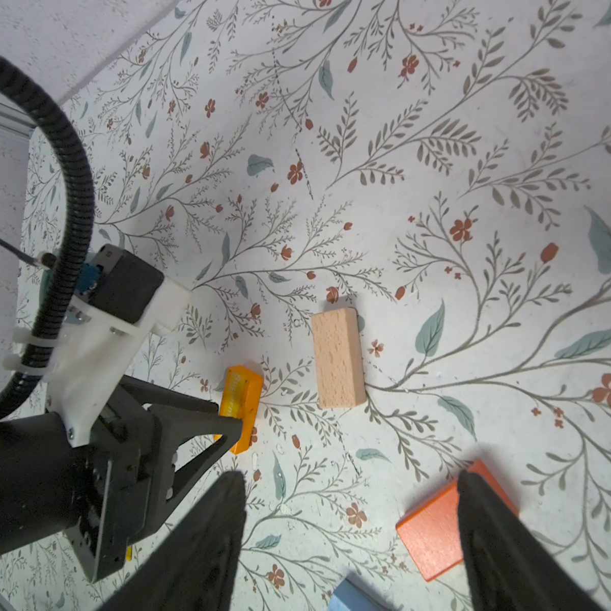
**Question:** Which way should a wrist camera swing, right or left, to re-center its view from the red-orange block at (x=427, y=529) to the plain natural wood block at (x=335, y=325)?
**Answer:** Left

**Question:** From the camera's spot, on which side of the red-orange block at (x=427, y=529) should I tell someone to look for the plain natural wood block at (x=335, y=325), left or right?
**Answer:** Left

